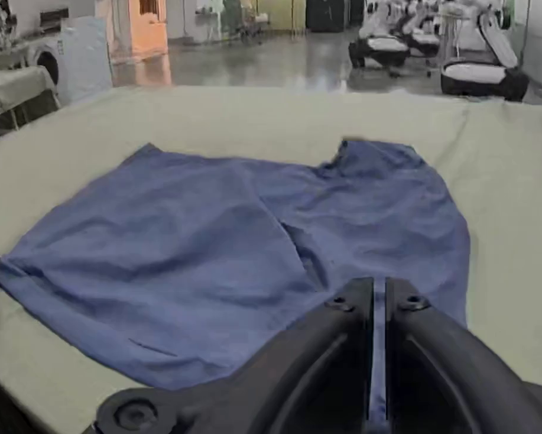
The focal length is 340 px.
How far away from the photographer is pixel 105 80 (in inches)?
109.94

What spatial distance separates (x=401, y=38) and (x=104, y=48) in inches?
143.98

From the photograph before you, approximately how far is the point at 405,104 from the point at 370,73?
2.892 meters

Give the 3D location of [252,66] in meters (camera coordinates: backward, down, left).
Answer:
(-4.214, -1.958, 0.332)

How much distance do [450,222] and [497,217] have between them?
0.100m

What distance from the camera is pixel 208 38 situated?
6511mm

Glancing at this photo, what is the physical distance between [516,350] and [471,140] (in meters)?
0.560

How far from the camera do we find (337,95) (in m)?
1.048

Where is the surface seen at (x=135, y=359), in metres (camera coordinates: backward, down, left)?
(-0.314, 0.143, 0.142)

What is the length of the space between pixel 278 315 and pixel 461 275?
20.9 centimetres

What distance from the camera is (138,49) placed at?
6712 millimetres

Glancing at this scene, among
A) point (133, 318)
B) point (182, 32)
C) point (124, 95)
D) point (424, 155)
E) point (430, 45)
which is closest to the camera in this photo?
point (133, 318)

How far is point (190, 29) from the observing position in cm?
645.3

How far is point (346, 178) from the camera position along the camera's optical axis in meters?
0.546

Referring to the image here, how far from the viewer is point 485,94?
1977 mm

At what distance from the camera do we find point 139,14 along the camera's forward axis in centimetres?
665.2

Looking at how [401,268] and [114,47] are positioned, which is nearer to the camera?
[401,268]

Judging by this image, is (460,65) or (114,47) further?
(114,47)

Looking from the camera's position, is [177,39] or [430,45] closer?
[430,45]

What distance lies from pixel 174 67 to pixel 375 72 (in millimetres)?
2985

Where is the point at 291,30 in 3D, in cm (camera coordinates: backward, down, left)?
(-705.0, -429.5, -27.1)

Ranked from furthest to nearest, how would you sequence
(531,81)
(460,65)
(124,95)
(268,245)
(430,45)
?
(430,45), (531,81), (460,65), (124,95), (268,245)

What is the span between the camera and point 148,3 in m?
6.631
